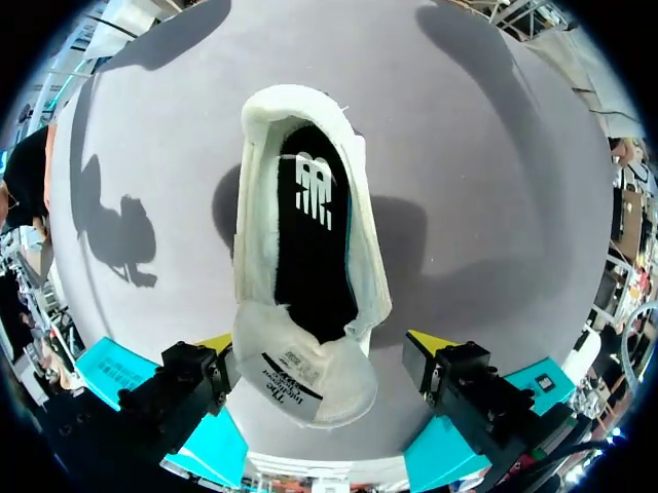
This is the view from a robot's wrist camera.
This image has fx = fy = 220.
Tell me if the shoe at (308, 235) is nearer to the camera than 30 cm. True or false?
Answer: true
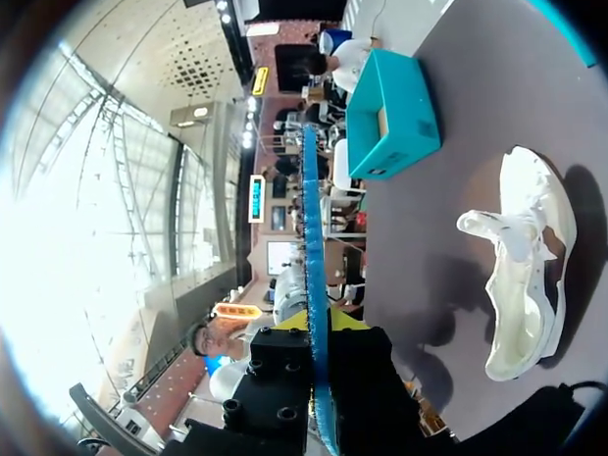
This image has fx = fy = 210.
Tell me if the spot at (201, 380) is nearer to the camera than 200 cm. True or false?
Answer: false
